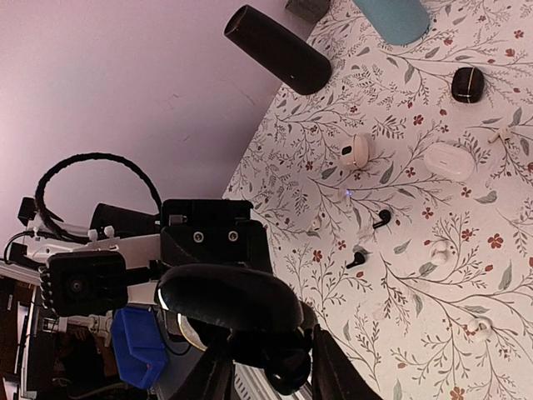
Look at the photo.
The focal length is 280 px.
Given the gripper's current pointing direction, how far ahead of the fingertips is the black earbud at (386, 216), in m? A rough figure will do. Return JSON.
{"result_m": 0.24}
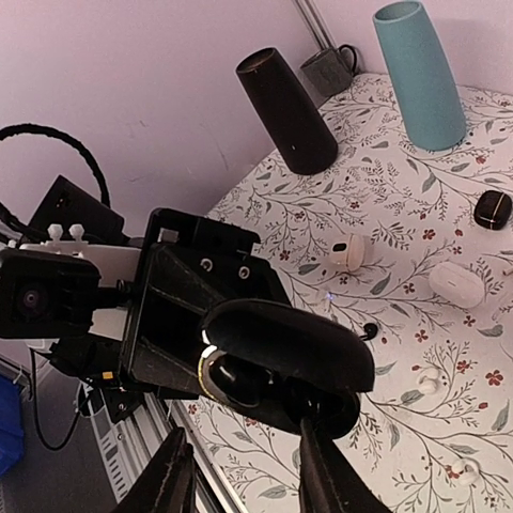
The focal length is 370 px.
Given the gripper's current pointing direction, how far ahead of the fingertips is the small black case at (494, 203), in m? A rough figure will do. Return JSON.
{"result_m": 0.28}
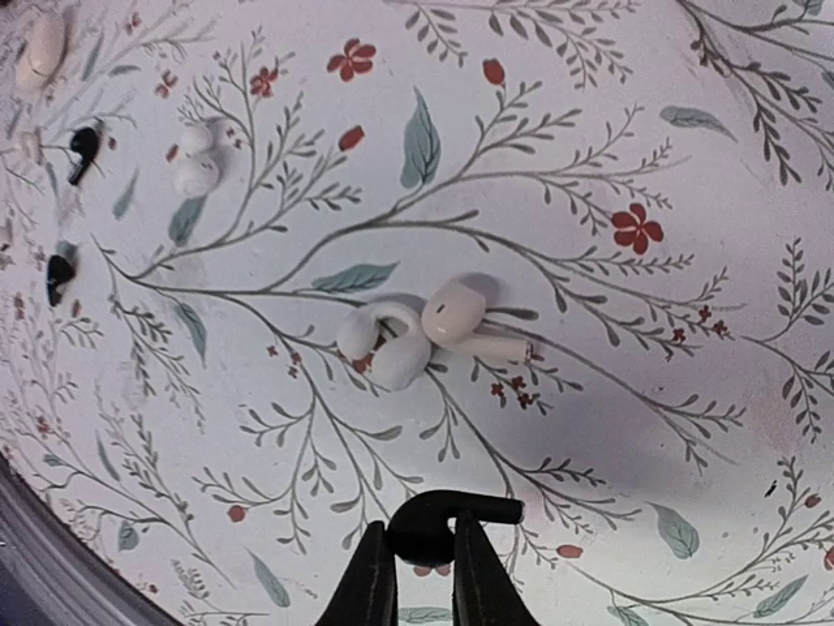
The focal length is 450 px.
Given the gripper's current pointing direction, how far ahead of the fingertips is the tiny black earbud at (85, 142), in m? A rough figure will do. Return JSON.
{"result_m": 0.12}
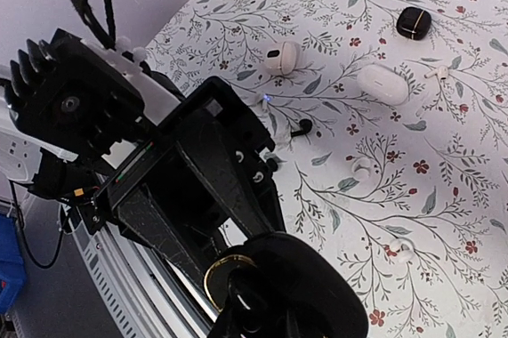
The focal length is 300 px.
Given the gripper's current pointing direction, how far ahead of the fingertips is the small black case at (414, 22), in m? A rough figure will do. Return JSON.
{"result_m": 0.32}
